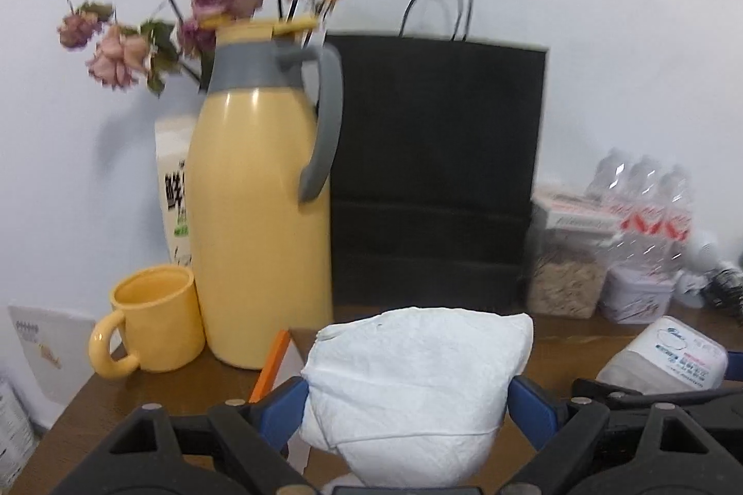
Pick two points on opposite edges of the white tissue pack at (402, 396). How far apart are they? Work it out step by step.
Actual span ≈ 7.4 cm
Endpoints: (308, 391), (506, 403)
Apparent span = √((506 − 308)² + (403 − 391)²) = 198 px
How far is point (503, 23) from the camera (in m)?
0.432
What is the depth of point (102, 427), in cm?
24.2
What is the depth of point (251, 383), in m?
0.328
